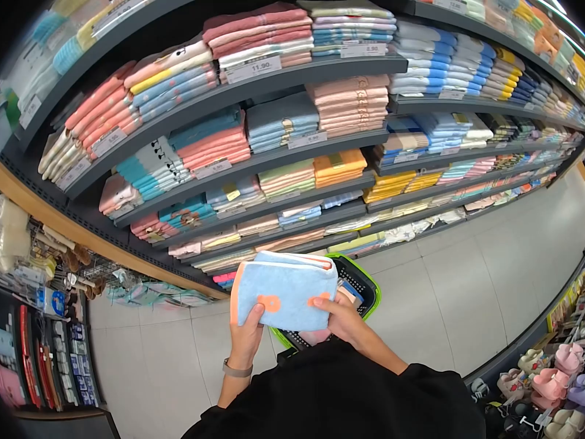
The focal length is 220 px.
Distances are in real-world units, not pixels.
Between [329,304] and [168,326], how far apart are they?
163.8cm

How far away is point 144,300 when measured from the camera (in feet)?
3.287

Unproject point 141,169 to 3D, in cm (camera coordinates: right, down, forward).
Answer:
(-39.1, -13.6, 47.3)

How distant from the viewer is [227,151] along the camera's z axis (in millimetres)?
518

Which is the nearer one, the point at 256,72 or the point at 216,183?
the point at 256,72

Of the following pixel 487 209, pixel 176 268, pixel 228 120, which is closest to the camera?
pixel 228 120

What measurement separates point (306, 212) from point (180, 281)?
71.2 centimetres

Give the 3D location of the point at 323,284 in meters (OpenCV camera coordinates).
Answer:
(0.053, 0.110, 0.367)

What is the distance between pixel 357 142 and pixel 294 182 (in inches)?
9.15

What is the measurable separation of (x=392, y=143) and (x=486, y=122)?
22.23 inches

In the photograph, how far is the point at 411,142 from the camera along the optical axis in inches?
25.24

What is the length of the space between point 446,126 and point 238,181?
27.56 inches

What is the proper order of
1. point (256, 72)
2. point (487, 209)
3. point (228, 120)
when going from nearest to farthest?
point (256, 72) → point (228, 120) → point (487, 209)

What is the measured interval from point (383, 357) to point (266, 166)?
1.858 ft

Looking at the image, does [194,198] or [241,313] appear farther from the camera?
[194,198]

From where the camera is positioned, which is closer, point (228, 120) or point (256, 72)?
point (256, 72)

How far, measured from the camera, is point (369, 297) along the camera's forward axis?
3.510ft

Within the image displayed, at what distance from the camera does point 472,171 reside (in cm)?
86.4

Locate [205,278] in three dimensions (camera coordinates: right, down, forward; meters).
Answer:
(-0.520, 0.342, 1.220)

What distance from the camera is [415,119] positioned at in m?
0.681

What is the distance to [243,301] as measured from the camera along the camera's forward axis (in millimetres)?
358

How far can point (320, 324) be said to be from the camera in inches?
14.54

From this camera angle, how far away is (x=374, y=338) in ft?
1.148
